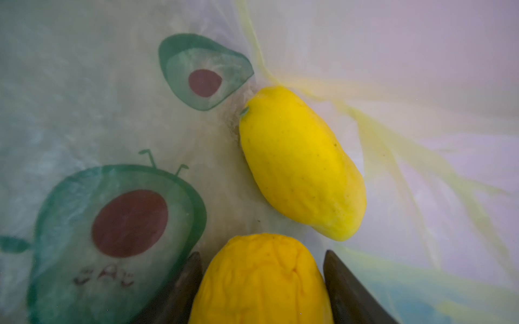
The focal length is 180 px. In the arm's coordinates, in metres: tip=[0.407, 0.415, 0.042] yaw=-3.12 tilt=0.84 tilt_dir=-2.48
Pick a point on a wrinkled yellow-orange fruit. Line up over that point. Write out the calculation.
Wrinkled yellow-orange fruit: pixel (261, 280)
Going straight down, the gripper lands at: (258, 261)
Gap right in the picture ≈ -0.019 m
Gap up in the picture ≈ 0.008 m (as if seen from straight overhead; perspective puts the point's pixel below the landing spot)
Picture right, in the arm's axes = (cos(yaw), sin(yaw)) = (cos(-3.12), sin(-3.12)) = (-1.000, -0.022)
Picture up, in the arm's axes = (-sin(yaw), cos(yaw)) = (0.022, -1.000)
Move = gap right × picture right + gap up × picture up = -0.019 × (-1.000, -0.022) + 0.008 × (0.022, -1.000) = (0.019, -0.008) m
Goal = tip + move = (0.407, 0.415) + (0.019, -0.008) = (0.426, 0.407) m
Distance to move = √(0.019² + (-0.008)²) = 0.021 m
Lined up already (within 0.02 m)? 0.021 ≥ 0.02, so no
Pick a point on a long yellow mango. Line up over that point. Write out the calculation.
Long yellow mango: pixel (300, 165)
Going straight down, the gripper lands at: (258, 261)
Gap right in the picture ≈ 0.011 m
Gap up in the picture ≈ 0.047 m
Picture right, in the arm's axes = (cos(yaw), sin(yaw)) = (cos(-3.12), sin(-3.12)) = (-1.000, -0.022)
Picture up, in the arm's axes = (-sin(yaw), cos(yaw)) = (0.022, -1.000)
Move = gap right × picture right + gap up × picture up = 0.011 × (-1.000, -0.022) + 0.047 × (0.022, -1.000) = (-0.010, -0.047) m
Goal = tip + move = (0.407, 0.415) + (-0.010, -0.047) = (0.397, 0.368) m
Distance to move = √((-0.010)² + (-0.047)²) = 0.048 m
Lined up already (within 0.02 m)? 0.048 ≥ 0.02, so no
